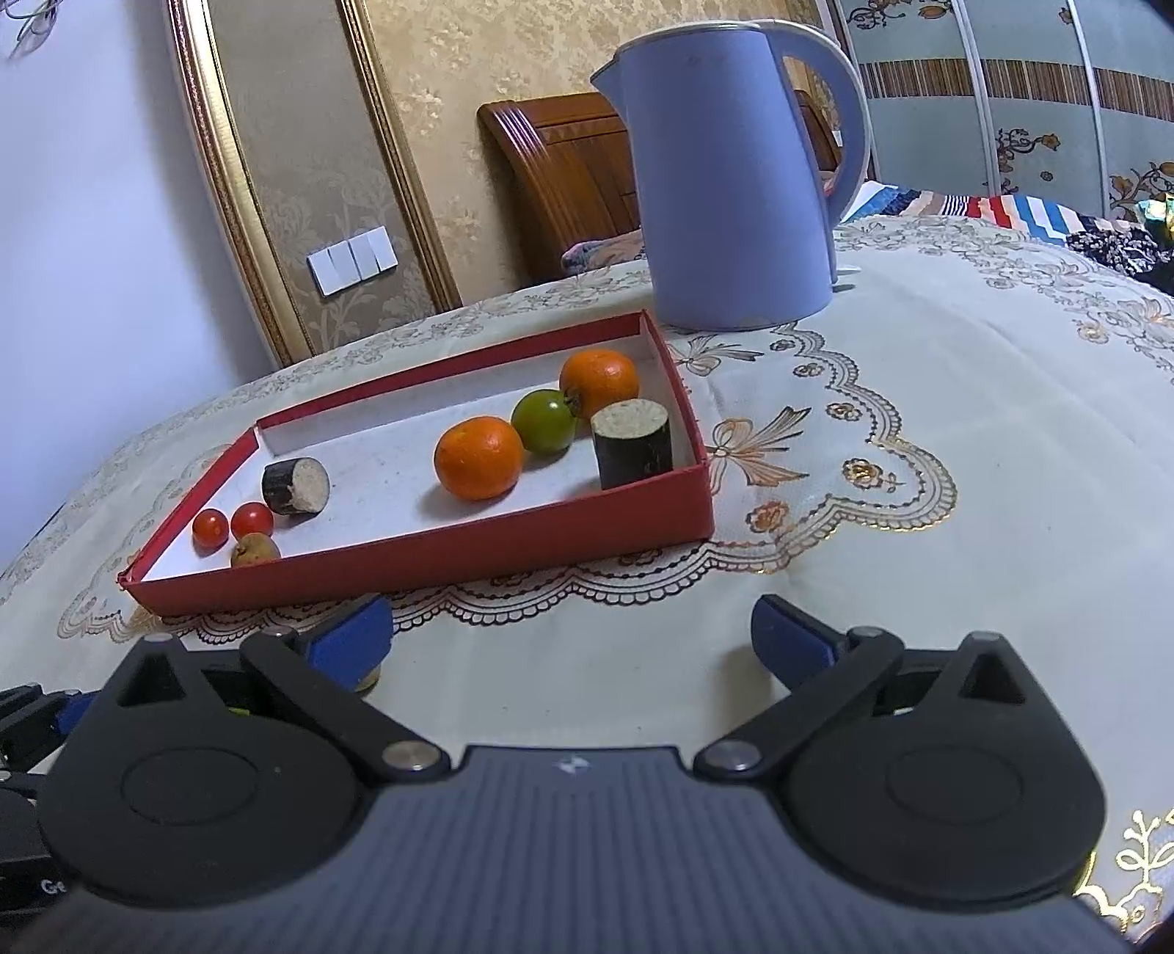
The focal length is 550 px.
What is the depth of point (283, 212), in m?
0.87
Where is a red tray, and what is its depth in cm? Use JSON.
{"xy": [397, 494], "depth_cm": 29.9}
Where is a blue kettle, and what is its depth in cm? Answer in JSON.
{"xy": [739, 216], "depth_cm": 34.6}
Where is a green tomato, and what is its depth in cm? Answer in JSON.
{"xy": [544, 422], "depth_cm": 27.2}
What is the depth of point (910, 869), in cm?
3.3
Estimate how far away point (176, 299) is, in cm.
84.1
